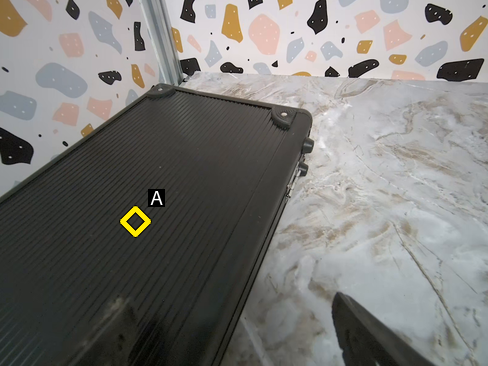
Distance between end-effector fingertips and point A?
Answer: 9.2 cm
